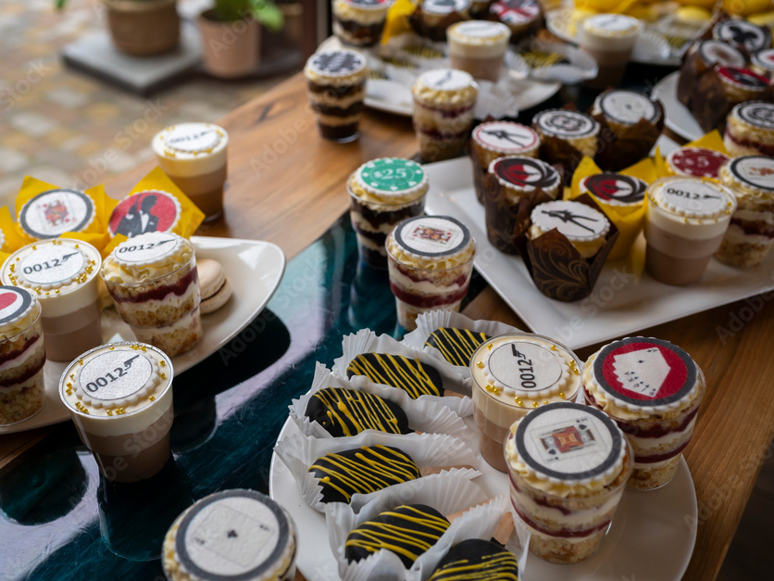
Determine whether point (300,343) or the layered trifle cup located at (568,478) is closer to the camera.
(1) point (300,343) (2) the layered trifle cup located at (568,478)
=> (2)
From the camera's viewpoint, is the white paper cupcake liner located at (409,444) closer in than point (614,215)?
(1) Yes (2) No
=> (1)
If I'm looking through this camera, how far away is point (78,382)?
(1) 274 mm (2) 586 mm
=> (2)
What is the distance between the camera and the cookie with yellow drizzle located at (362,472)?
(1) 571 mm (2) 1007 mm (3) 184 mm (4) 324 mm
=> (1)
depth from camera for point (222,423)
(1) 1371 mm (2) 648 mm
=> (2)
